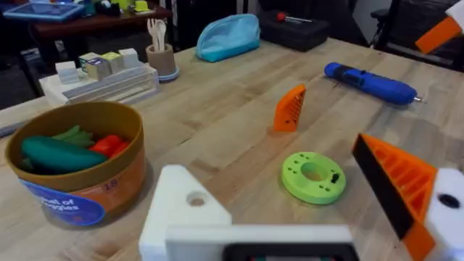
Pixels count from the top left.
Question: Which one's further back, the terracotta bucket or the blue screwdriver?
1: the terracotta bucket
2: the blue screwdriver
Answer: 2

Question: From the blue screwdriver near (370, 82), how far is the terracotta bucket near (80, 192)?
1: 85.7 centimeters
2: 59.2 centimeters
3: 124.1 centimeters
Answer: 2

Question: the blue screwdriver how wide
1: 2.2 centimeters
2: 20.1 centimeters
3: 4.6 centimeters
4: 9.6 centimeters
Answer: 3

